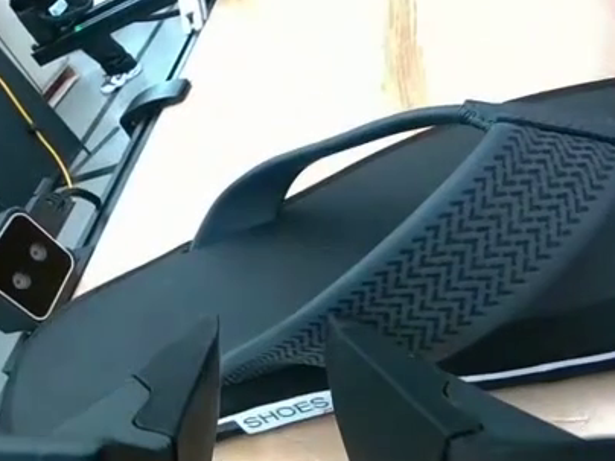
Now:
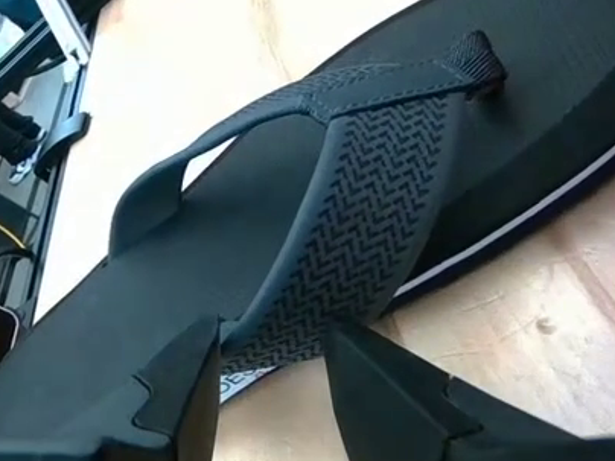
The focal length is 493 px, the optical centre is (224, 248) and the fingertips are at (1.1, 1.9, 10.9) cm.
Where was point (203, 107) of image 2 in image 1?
[308, 121]
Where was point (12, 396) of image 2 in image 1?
[50, 361]
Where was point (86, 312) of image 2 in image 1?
[150, 291]
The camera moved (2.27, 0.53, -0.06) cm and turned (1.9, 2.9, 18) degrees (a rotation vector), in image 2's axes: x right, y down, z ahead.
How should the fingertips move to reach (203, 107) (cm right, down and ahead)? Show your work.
Same point in image 1: (308, 121)
Lens distortion: small
Corrected for the turn = (308, 121) rotated by (-1.9, -2.9, -18) degrees = (242, 123)
Disparity in x = 242 − 203 = 39 px
Pixels from centre = 242 − 224 = 18 px
Depth = (focal length × move right − pixels from centre × move ahead) / disparity = (493 × 2.27 − 18 × (-0.06)) / 39 = (1119.11 − (-1.08)) / 39 = 1120.19 / 39 = 28.7 cm
Right of the camera = (x − centre x) × depth / focal length = (203 − 224) × 28.7 / 493 = -1.2 cm
Down from the camera = (y − centre y) × depth / focal length = (107 − 248) × 28.7 / 493 = -8.2 cm
From the fingertips = (right, down, depth) − fingertips = (-1.2, -8.2, 28.7) − (1.1, 1.9, 10.9) = (-2.3, -10.1, 17.8) cm
Between the fingers? no
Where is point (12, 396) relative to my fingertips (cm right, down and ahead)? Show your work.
Same point in image 1: (50, 361)
Lens distortion: small
Corrected for the turn = (50, 361) rotated by (-1.9, -2.9, -18) degrees = (68, 434)
Disparity in x = 68 − 12 = 56 px
Pixels from centre = 68 − 224 = -156 px
Depth = (focal length × move right − pixels from centre × move ahead) / disparity = (493 × 2.27 − (-156) × (-0.06)) / 56 = (1119.11 − 9.36) / 56 = 1109.75 / 56 = 19.8 cm
Right of the camera = (x − centre x) × depth / focal length = (12 − 224) × 19.8 / 493 = -8.5 cm
Down from the camera = (y − centre y) × depth / focal length = (396 − 248) × 19.8 / 493 = 5.9 cm
From the fingertips = (right, down, depth) − fingertips = (-8.5, 5.9, 19.8) − (1.1, 1.9, 10.9) = (-9.6, 4.0, 8.9) cm
Between the fingers? no
